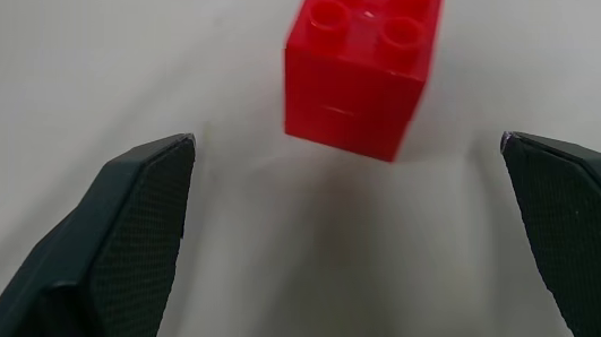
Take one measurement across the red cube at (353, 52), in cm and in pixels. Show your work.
Physical size ≈ 3.0 cm
Endpoints: (289, 35), (428, 72)
Size in the image = sqrt((428 - 289)^2 + (72 - 35)^2) = 144 px
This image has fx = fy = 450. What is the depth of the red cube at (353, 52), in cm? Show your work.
Depth = focal length * physical size / size in the image = 450 * 3.0 / 144 = 9.4 cm
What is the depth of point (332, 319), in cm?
9.9
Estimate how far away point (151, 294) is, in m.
0.072
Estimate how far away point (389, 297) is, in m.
0.102
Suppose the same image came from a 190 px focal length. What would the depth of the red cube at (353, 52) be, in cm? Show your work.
Depth = focal length * physical size / size in the image = 190 * 3.0 / 144 = 4.0 cm
